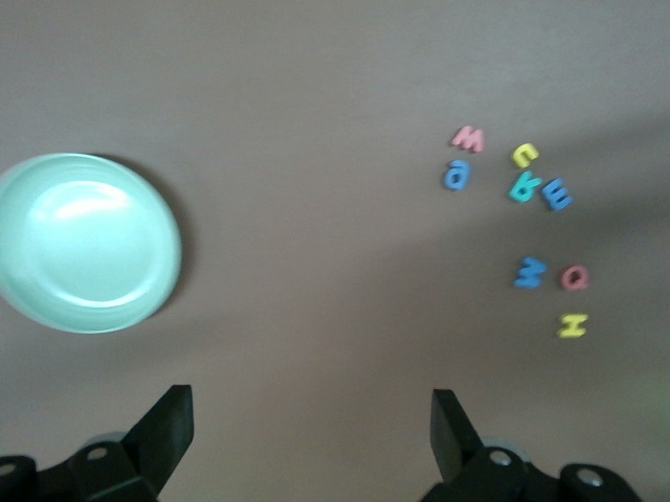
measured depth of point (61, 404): 50 cm.
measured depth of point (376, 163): 47 cm.
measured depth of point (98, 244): 46 cm.
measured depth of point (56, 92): 42 cm.
